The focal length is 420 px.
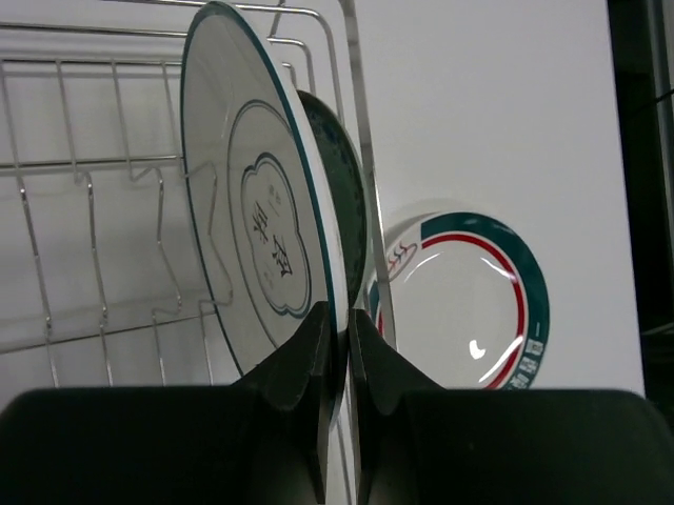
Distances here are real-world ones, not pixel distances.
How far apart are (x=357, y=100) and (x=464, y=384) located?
27.3 centimetres

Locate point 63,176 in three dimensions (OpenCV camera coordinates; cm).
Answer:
(-18.7, -5.4, 27.2)

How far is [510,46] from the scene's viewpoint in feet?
1.329

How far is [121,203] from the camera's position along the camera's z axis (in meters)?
0.285

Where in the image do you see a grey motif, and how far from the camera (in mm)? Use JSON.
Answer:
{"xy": [253, 210], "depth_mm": 183}

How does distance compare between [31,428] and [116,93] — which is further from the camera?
[116,93]

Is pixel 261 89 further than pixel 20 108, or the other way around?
pixel 20 108

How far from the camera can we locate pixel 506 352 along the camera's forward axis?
0.400 meters

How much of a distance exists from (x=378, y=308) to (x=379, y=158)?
128mm

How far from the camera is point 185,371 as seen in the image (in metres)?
0.302

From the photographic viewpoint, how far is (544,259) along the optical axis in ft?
1.389

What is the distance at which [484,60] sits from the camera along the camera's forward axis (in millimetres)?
394

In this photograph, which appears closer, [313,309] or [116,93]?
[313,309]

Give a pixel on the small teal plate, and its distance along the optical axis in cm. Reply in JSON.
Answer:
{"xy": [345, 200], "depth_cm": 17.8}

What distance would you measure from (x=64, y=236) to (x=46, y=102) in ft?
0.288

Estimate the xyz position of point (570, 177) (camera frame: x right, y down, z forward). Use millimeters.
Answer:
(239, -85, 435)

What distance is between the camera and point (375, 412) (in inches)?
2.61

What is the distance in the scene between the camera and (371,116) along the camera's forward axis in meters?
0.352

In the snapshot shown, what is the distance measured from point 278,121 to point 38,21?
0.789ft
